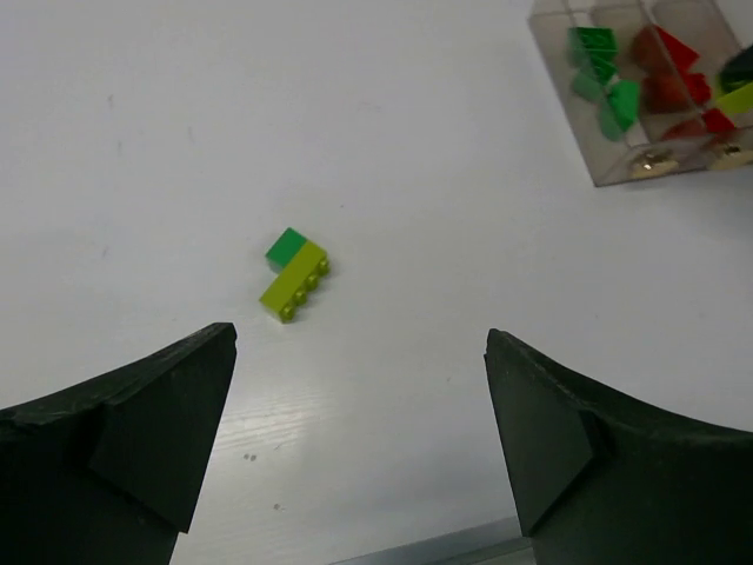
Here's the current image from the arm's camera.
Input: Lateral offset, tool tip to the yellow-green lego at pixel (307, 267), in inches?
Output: 2.0 inches left
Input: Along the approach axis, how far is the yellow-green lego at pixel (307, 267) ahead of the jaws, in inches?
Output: Roughly 6.4 inches
